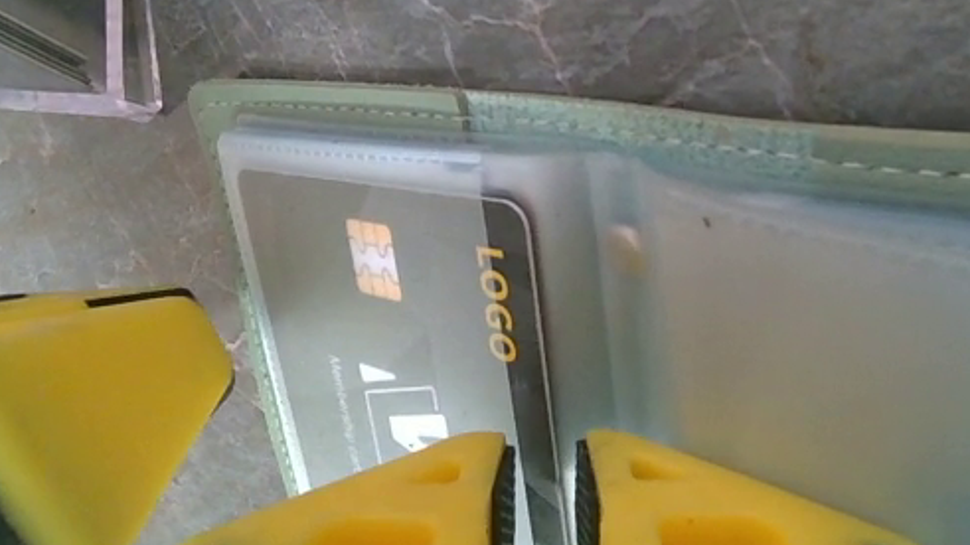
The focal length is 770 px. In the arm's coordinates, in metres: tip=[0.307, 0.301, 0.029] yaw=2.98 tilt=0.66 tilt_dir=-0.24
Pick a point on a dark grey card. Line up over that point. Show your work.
Dark grey card: pixel (398, 299)
Where the gripper would land: (554, 455)
Gap right in the image ≈ -0.025 m
Gap up in the image ≈ 0.013 m
Image right, in the arm's axes = (cos(yaw), sin(yaw)) = (cos(2.98), sin(2.98)) = (-0.987, 0.161)
Image up, in the arm's axes = (-sin(yaw), cos(yaw)) = (-0.161, -0.987)
Move = gap right × image right + gap up × image up = -0.025 × (-0.987, 0.161) + 0.013 × (-0.161, -0.987) = (0.023, -0.017) m
Goal = tip + move = (0.307, 0.301) + (0.023, -0.017) = (0.330, 0.284) m
Length of the move = √(0.023² + (-0.017)²) = 0.029 m
Already lined up (within 0.02 m)? 0.029 ≥ 0.02, so no
